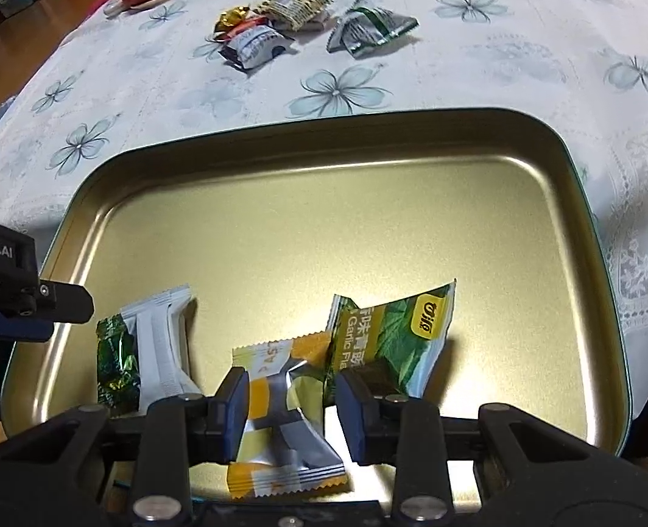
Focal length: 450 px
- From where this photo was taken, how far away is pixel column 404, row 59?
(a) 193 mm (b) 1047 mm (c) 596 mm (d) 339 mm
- d
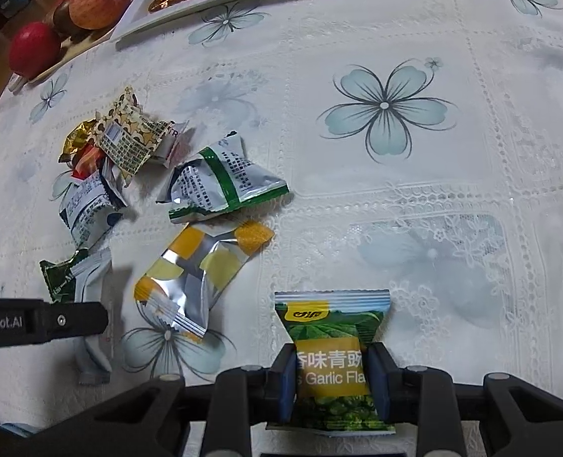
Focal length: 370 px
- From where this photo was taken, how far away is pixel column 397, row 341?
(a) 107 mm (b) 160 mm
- b
